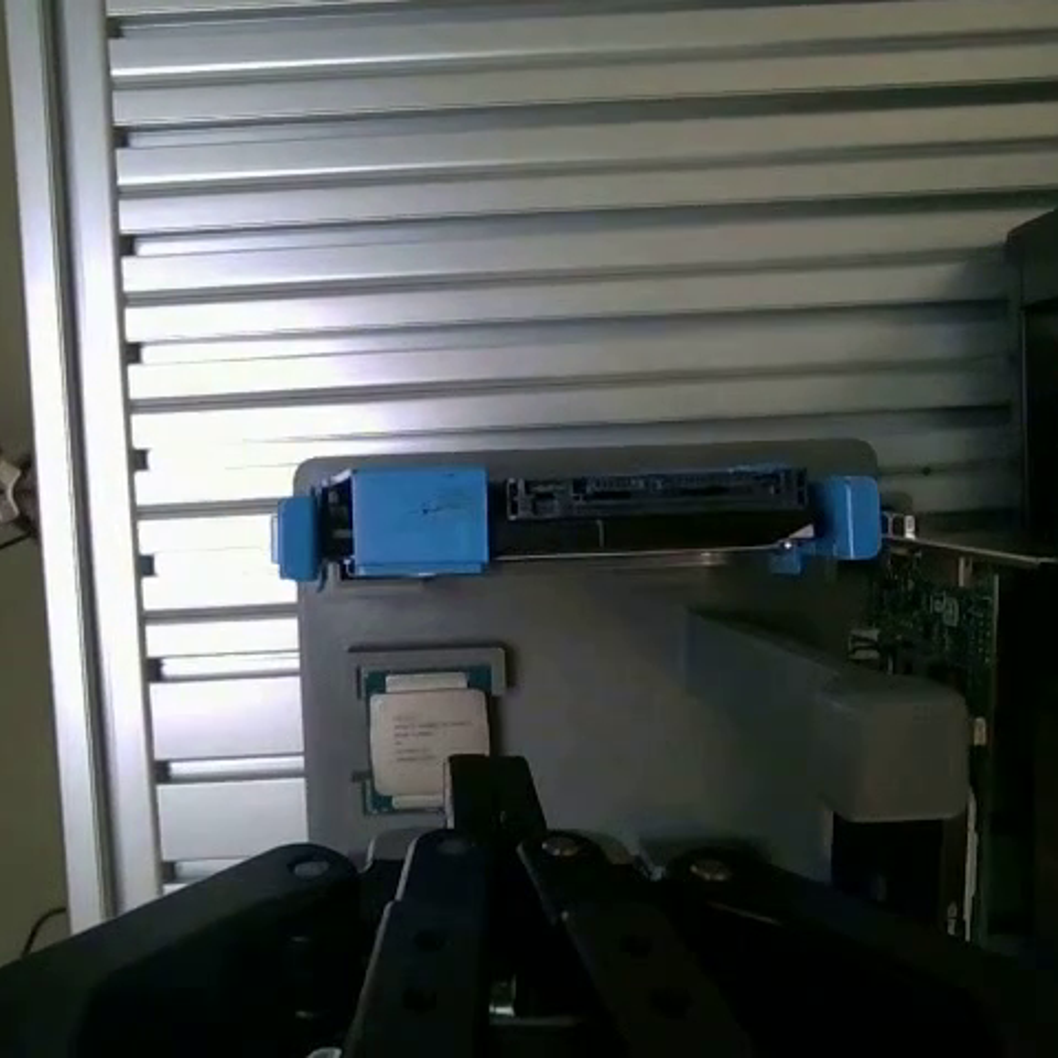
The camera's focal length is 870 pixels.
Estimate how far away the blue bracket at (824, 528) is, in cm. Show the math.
Actual span: about 1.5 cm
Edges: (821, 482), (826, 556)
Span in pixels = sqrt((826 - 821)^2 + (556 - 482)^2) = 74 px
Distance = focal length * actual span / span in pixels = 870 * 1.5 / 74 = 17.6 cm
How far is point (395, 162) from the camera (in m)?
0.321
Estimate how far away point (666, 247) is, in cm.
32.3
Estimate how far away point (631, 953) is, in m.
0.085
